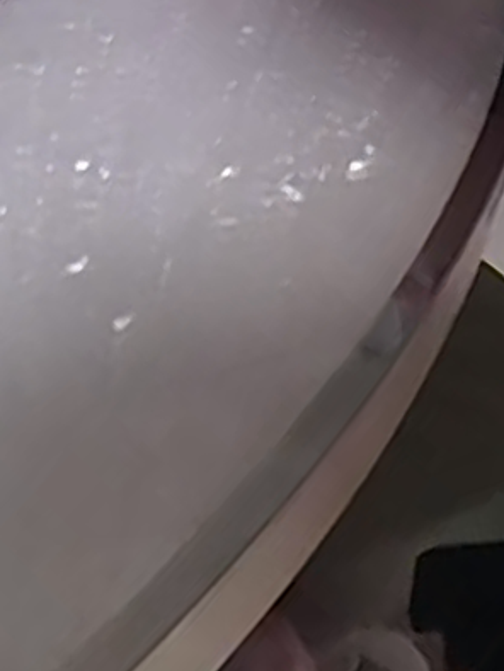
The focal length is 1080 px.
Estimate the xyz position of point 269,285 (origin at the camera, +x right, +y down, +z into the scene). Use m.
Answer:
(0.005, -0.015, 0.321)

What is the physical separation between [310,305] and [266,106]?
0.362 feet

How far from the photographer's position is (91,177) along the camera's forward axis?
36.3cm

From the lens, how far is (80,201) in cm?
35.4

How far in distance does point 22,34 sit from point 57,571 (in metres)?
0.266

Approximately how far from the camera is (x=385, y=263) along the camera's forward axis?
326 mm

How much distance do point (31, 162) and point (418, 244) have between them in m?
0.139

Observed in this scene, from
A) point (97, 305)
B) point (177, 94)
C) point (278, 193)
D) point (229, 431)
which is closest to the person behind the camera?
point (229, 431)

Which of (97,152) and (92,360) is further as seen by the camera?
(97,152)

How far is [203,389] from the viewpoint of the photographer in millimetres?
290

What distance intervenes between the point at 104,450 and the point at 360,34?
229 mm

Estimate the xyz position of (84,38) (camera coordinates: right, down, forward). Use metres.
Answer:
(-0.070, -0.123, 0.439)

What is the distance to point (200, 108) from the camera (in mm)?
395

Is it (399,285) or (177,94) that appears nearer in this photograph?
(399,285)

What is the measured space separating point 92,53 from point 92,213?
0.372 ft

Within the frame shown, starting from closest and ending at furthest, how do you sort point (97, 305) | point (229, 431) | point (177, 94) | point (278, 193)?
point (229, 431) → point (97, 305) → point (278, 193) → point (177, 94)

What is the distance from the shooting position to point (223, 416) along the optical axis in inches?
11.14

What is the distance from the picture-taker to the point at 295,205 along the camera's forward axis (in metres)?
0.348

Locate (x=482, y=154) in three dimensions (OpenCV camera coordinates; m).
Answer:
(0.078, -0.061, 0.362)

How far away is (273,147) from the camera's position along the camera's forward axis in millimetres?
370

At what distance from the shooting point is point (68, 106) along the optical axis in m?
0.400

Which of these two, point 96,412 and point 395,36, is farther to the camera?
point 395,36

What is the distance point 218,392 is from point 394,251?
78 mm
